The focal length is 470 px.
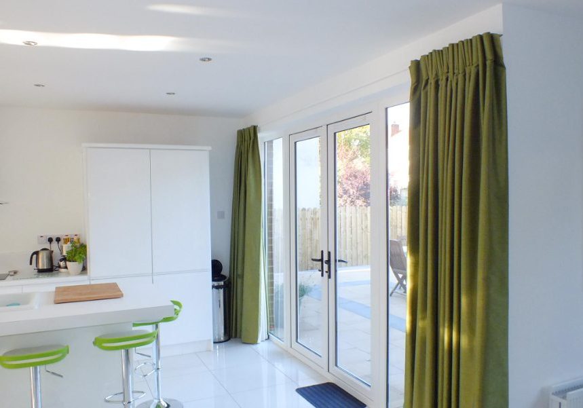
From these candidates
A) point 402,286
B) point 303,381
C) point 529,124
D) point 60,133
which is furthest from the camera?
point 60,133

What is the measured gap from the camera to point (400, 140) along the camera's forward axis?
3.31m

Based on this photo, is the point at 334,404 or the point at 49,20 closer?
the point at 49,20

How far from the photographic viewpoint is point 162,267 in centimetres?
486

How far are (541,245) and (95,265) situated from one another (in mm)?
3827

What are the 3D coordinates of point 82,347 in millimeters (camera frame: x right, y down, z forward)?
(-1357, 934, 3078)

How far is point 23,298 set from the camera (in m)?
3.21

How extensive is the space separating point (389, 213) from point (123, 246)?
272cm

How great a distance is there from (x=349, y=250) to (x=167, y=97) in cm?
222

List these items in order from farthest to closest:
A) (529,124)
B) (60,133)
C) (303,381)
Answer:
(60,133) > (303,381) > (529,124)

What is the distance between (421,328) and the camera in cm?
274

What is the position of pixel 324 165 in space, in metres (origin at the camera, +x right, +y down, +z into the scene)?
(0.30, -0.34, 4.23)

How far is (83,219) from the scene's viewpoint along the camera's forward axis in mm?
5023

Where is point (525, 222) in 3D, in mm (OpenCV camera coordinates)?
(1228, 96, 2488)

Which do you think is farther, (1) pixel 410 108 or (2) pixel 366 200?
(2) pixel 366 200

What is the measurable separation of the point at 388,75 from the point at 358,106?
0.56m

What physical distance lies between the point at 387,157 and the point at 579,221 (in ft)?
4.16

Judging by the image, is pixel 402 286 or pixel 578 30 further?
pixel 402 286

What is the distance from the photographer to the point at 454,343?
249 cm

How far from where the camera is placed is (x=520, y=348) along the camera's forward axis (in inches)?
97.6

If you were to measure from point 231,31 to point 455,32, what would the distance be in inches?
49.9

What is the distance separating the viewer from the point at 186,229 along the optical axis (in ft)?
16.3

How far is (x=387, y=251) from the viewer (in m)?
3.43
